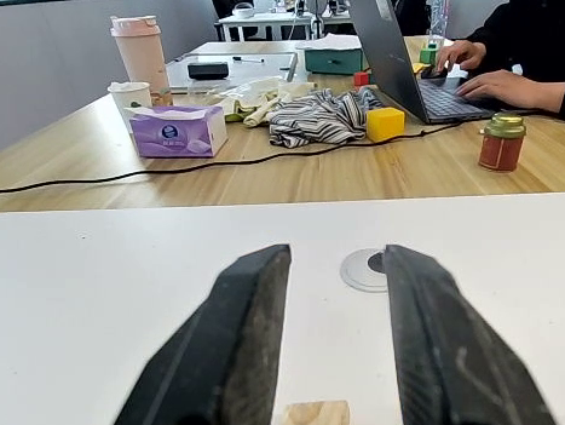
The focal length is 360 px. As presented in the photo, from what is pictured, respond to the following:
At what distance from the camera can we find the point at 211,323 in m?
0.067

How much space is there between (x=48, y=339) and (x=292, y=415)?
0.203 meters

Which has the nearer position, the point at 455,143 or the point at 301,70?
the point at 455,143

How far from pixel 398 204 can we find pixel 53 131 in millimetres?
679

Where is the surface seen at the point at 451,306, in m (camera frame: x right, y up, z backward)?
(0.032, -0.018, -0.065)

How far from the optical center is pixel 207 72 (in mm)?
1044

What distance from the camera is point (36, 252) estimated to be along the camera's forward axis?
1.299ft

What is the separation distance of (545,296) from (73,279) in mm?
403

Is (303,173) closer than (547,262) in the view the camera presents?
No

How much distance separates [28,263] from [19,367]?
0.436 feet

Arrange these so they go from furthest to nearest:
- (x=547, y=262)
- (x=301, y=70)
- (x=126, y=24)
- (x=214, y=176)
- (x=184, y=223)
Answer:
1. (x=301, y=70)
2. (x=126, y=24)
3. (x=214, y=176)
4. (x=184, y=223)
5. (x=547, y=262)

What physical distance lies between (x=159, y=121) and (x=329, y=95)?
318 millimetres

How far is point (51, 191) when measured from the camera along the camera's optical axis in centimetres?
53.5

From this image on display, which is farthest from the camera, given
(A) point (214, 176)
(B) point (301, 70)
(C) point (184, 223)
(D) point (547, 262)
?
(B) point (301, 70)

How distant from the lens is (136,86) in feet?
2.325

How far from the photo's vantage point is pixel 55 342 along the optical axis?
0.961ft

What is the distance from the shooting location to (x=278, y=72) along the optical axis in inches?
43.19

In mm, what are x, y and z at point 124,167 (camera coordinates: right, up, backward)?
(-234, 67, -587)

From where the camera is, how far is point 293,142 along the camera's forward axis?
610 mm

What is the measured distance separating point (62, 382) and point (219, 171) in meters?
0.343

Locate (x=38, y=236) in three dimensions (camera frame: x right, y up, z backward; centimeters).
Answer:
(-25.3, -2.6, -42.0)

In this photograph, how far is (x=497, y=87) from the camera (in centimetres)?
69.9
